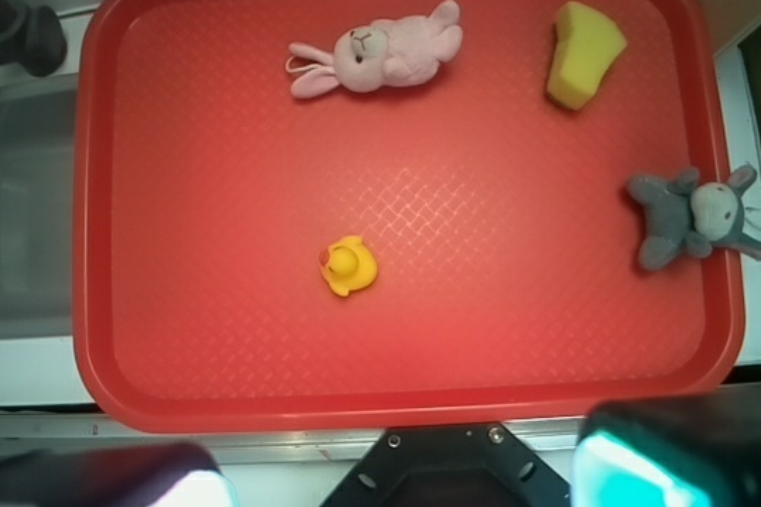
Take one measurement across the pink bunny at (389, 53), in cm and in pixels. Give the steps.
True size ≈ 10.4 cm
Endpoints: (294, 80), (461, 34)
Size in the image = sqrt((461 - 294)^2 + (80 - 34)^2) = 173 px
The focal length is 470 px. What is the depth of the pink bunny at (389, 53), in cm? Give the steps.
Distance = focal length * true size / size in the image = 470 * 10.4 / 173 = 28.3 cm
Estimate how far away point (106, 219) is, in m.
0.281
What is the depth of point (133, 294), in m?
0.282
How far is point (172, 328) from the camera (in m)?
0.281
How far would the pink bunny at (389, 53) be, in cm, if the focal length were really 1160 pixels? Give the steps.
Distance = focal length * true size / size in the image = 1160 * 10.4 / 173 = 69.7 cm
